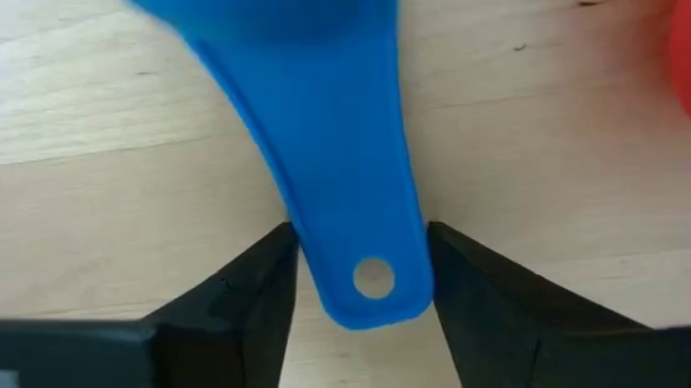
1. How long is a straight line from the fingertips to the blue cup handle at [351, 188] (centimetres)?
1.6 cm
